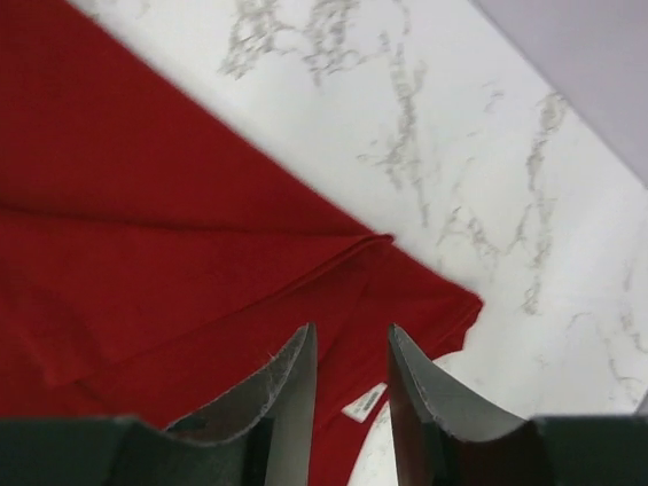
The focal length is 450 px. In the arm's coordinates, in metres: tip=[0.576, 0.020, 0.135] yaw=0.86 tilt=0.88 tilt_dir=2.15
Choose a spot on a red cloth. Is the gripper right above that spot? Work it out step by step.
Red cloth: pixel (161, 257)
Where the gripper would land: (292, 308)
Gap right in the image ≈ -0.068 m
Gap up in the image ≈ 0.028 m
Image right, in the arm's axes = (cos(yaw), sin(yaw)) = (cos(0.86), sin(0.86)) = (0.652, 0.758)
Image up, in the arm's axes = (-sin(yaw), cos(yaw)) = (-0.758, 0.652)
Move = gap right × image right + gap up × image up = -0.068 × (0.652, 0.758) + 0.028 × (-0.758, 0.652) = (-0.066, -0.033) m
New position = tip + move = (0.576, 0.020) + (-0.066, -0.033) = (0.510, -0.013) m
Distance to move = √((-0.066)² + (-0.033)²) = 0.074 m
Lined up (within 0.02 m)? 0.074 ≥ 0.02, so no
